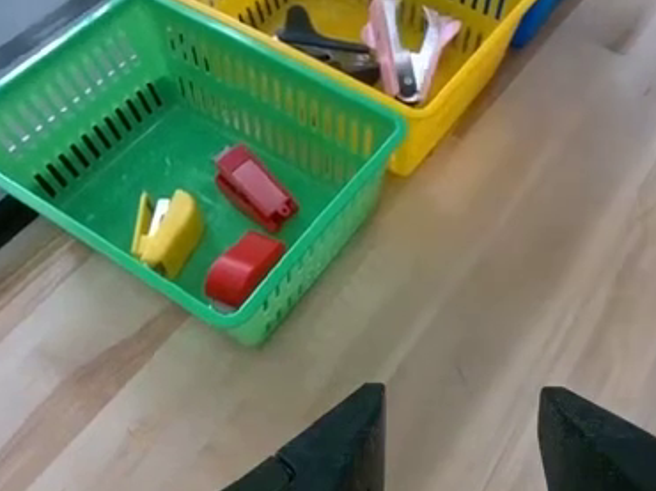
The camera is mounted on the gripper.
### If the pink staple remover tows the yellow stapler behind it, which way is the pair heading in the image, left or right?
Right

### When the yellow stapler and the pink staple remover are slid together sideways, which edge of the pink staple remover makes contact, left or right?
Left

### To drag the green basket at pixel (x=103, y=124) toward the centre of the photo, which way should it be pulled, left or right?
Right

